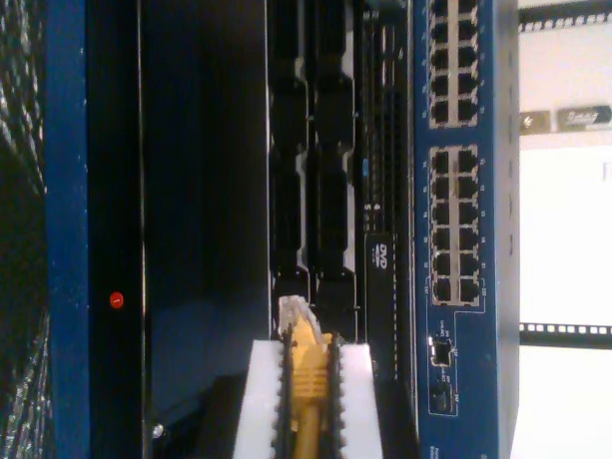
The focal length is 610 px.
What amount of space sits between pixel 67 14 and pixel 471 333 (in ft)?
0.934

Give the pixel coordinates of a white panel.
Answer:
(574, 227)

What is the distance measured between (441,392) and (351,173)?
0.133m

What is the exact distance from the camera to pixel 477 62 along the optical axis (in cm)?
32.9

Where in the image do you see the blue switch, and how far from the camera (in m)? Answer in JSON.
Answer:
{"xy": [459, 186], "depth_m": 0.335}

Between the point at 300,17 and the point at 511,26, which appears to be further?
the point at 511,26

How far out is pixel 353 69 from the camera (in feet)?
1.125

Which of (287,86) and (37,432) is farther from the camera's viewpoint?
(287,86)

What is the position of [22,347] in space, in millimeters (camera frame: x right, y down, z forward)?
(-143, 60, 313)

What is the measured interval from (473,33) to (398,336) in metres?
0.171

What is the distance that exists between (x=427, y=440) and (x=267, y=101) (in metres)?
0.217

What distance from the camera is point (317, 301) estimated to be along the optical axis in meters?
0.353

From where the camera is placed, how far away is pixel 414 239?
13.52 inches

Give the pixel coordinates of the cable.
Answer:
[306, 386]

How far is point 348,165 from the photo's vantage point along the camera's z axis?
0.344 meters

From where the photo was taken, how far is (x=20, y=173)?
0.308m

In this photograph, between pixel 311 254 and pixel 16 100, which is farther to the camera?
pixel 311 254

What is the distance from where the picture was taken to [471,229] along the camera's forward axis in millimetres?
333

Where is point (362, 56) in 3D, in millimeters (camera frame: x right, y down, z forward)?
(32, -97, 341)

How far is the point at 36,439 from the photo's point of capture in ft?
1.048
